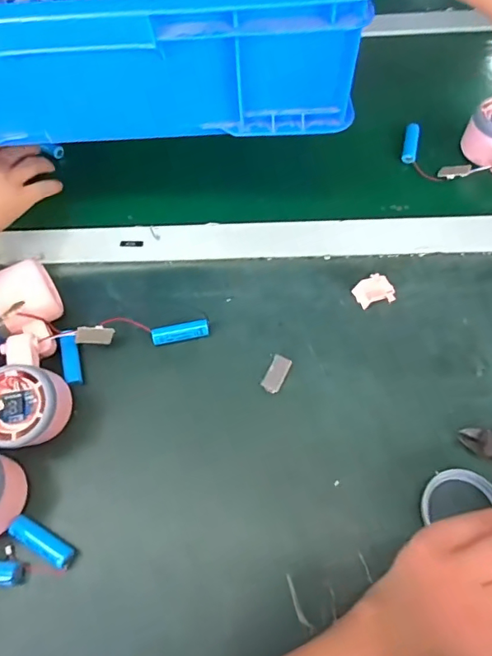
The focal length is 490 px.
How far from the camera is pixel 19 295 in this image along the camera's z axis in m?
0.400

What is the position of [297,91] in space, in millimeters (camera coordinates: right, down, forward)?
(41, -186, 364)

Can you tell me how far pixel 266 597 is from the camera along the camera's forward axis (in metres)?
0.357

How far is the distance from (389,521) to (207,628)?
0.144 m

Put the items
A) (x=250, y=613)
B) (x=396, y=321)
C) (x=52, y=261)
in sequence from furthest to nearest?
(x=52, y=261) → (x=396, y=321) → (x=250, y=613)

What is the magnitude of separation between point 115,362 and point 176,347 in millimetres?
53

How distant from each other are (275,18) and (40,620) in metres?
0.435

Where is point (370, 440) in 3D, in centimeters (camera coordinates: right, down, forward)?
(9.8, 8.6, 39.7)

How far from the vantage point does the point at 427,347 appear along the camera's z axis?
0.429m

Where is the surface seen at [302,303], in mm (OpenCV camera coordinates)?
(52, -24, 446)

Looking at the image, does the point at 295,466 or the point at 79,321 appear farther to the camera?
the point at 79,321

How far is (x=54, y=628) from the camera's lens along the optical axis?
0.355 metres

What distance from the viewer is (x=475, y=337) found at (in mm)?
433

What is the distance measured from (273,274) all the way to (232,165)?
0.473 ft

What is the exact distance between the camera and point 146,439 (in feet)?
1.323

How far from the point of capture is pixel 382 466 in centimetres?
38.8

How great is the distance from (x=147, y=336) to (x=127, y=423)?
7.3 centimetres

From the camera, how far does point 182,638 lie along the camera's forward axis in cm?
35.0

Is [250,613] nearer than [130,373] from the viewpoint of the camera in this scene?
Yes

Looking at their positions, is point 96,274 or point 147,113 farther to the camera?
point 96,274

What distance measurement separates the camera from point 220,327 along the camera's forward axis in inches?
17.21

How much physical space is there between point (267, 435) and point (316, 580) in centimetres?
10.1

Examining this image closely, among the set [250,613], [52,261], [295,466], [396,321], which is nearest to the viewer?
[250,613]
